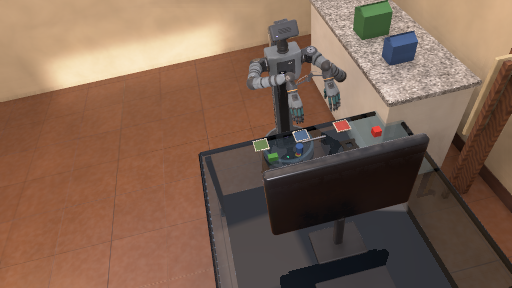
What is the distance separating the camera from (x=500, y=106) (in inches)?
85.02

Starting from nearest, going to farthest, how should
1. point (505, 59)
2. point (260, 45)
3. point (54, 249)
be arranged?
1. point (505, 59)
2. point (54, 249)
3. point (260, 45)

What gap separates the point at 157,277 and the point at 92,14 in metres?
2.92

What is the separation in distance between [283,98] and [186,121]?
1.36 metres

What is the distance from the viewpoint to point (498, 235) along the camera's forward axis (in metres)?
2.50

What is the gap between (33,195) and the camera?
3260 millimetres

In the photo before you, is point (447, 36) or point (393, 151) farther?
point (447, 36)

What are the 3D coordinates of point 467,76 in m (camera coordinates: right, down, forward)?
(1.381, -0.441, 2.293)

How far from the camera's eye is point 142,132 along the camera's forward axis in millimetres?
3676

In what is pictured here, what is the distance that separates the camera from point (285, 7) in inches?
168.08

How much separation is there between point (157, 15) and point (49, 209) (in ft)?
7.70

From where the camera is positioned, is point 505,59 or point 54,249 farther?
point 54,249

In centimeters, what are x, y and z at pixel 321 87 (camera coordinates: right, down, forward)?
(68.6, -59.2, 368.0)

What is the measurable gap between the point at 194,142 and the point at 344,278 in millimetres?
2173

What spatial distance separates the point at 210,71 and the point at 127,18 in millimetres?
1090

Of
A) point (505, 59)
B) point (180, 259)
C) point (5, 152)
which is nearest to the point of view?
point (505, 59)

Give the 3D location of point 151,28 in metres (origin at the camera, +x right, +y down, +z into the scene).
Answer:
(-1.222, -1.350, 4.105)

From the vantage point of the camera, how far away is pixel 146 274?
260.5 centimetres

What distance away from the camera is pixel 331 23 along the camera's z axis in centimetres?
294.0

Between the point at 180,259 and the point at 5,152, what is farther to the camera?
the point at 5,152

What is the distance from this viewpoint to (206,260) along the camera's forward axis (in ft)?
8.61

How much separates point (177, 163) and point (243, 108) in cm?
93.3

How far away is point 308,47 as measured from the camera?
2.34m
